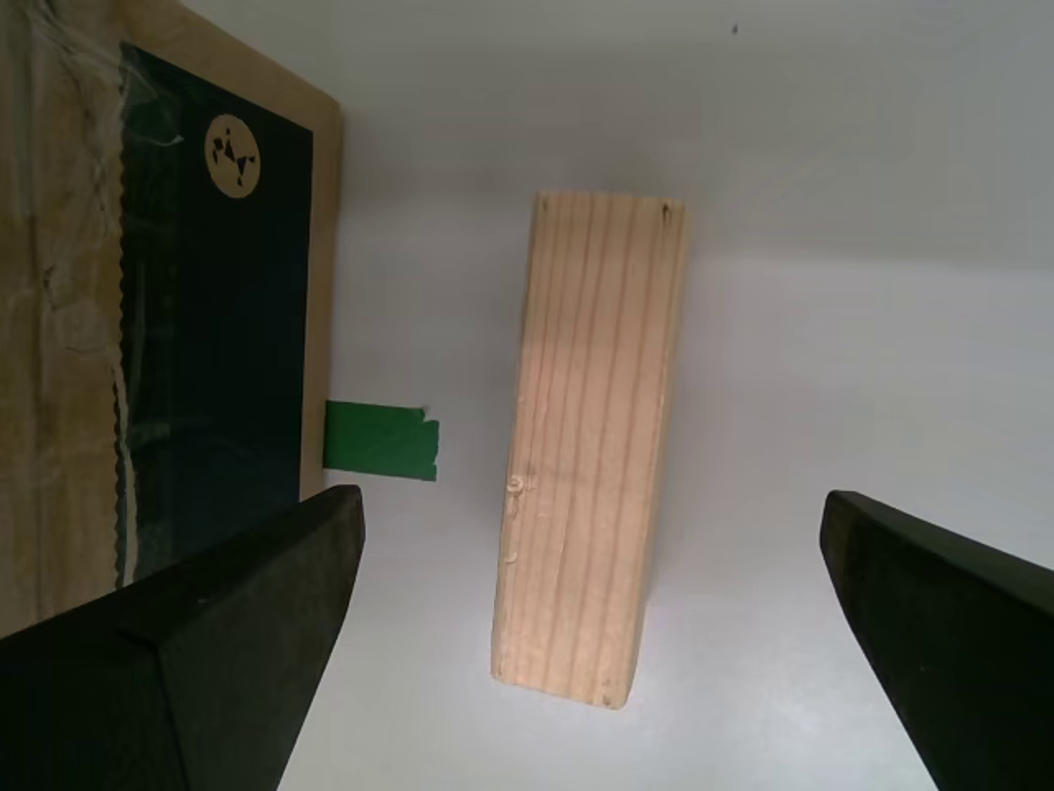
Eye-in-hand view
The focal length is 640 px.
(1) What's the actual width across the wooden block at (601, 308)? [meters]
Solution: 0.037 m, roughly.
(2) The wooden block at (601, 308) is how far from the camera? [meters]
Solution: Looks like 0.155 m.
